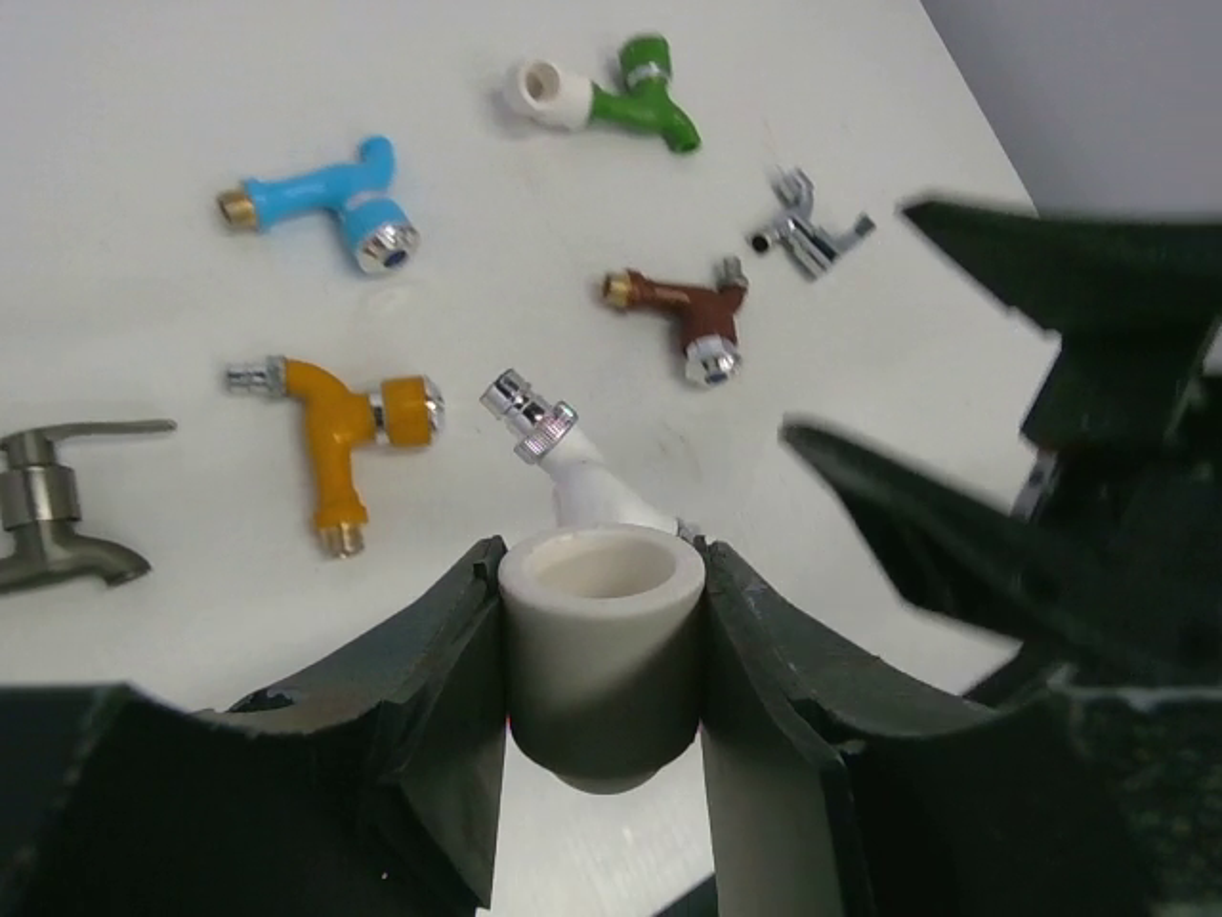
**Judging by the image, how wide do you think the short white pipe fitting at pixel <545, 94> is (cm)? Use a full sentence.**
Edge to edge, the short white pipe fitting at pixel <545, 94> spans 3.5 cm.

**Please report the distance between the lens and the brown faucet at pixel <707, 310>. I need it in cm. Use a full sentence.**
The brown faucet at pixel <707, 310> appears at a camera distance of 49.2 cm.

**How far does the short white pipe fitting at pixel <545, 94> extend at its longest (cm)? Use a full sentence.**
The span of the short white pipe fitting at pixel <545, 94> along its longest direction is 5.9 cm.

